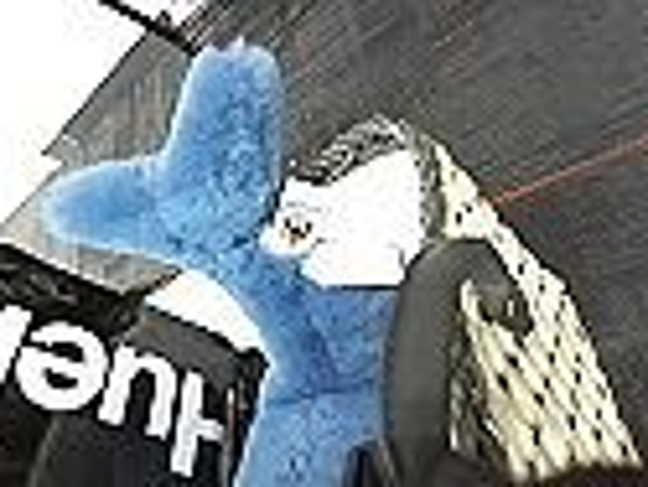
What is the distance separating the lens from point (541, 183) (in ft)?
2.346

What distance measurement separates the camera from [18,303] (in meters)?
0.256

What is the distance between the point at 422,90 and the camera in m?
0.892

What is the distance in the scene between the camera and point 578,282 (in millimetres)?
657

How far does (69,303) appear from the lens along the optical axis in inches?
10.68

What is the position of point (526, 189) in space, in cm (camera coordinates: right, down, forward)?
(32.5, -8.8, 73.0)

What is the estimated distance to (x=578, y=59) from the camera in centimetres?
71.4

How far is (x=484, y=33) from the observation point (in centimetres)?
82.7

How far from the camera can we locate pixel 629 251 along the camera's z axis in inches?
24.56

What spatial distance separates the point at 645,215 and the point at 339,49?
0.735m

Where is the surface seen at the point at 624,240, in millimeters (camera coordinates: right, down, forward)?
(419, -4, 631)

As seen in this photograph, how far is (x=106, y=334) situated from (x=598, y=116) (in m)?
0.722

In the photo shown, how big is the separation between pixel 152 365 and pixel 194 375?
0.089ft

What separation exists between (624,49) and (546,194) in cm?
23.6

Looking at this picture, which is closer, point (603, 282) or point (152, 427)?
point (152, 427)

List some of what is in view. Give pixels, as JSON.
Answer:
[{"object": "blue plush toy", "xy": [220, 220]}, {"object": "basket", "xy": [526, 365]}]

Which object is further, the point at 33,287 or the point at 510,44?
the point at 510,44
